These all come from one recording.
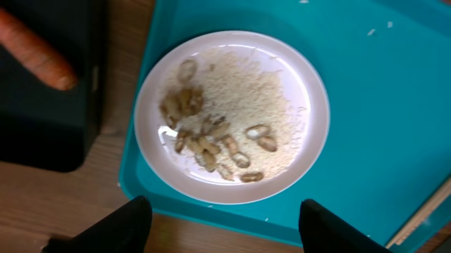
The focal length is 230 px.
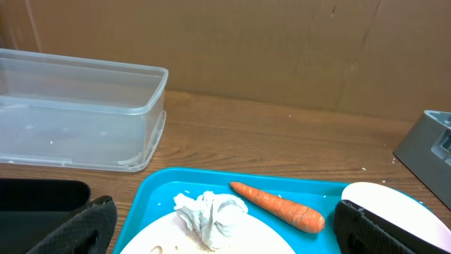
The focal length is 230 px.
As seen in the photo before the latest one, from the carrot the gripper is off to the right.
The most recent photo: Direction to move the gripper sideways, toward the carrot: right.
